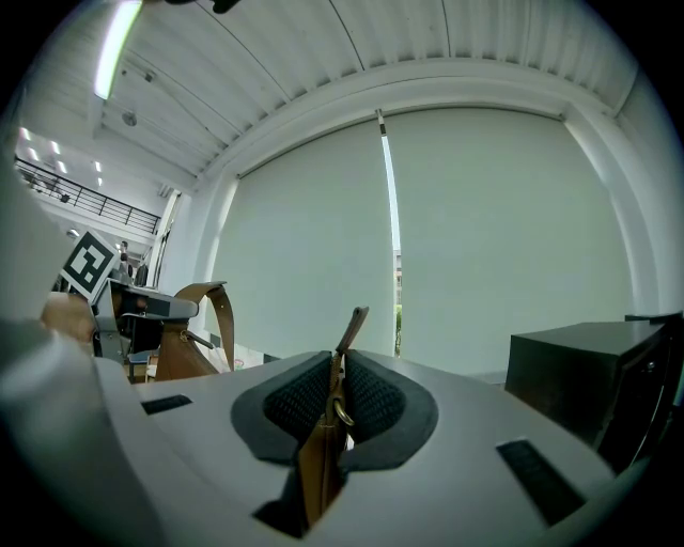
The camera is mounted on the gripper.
Prompt: Does the spot at pixel (393, 170) lie farther from the camera than the spot at pixel (385, 376)? (yes/no)
Response: Yes

Prompt: Say which is nearer to the lens: the spot at pixel (310, 159) or the spot at pixel (389, 214). Reply in plain English.
Response: The spot at pixel (389, 214) is the nearer one.

Prompt: please estimate depth for the spot at pixel (239, 292)
Reply in plain English.
Response: Estimated at 112.3 centimetres.

Prompt: Guess how far the spot at pixel (244, 168) is from the lens. Reply in plain English.
Response: Close to 147.9 centimetres.

Prompt: How far away from the viewer does the spot at pixel (218, 251) sit? Reply in plain English.
Response: Approximately 138.5 centimetres.

Prompt: What's the as-the-crow-flies distance from the spot at pixel (389, 214) to the spot at pixel (239, 292)? Reply in plain English.
Response: Close to 119.1 centimetres.

